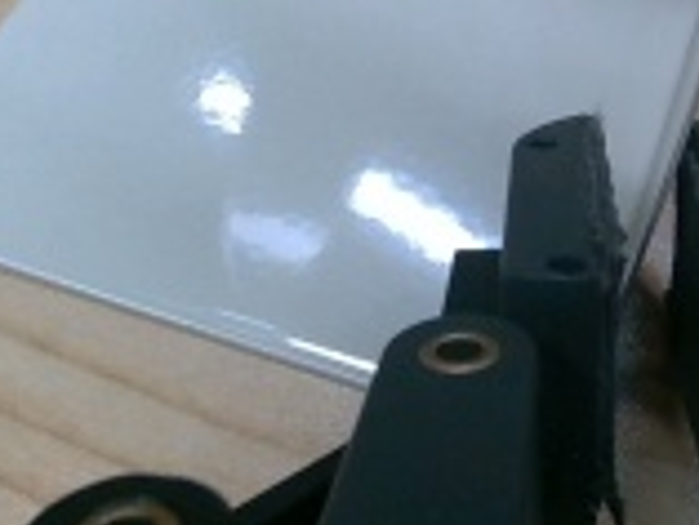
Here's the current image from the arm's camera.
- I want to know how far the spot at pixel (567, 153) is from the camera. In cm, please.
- 9.0 centimetres
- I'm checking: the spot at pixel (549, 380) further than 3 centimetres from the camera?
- yes
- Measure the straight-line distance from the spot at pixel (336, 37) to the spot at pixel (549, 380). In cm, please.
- 6.8 centimetres
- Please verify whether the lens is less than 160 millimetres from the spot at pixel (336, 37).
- yes
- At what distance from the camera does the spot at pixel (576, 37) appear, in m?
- 0.125 metres
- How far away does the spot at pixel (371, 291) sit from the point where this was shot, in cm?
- 11.3 centimetres
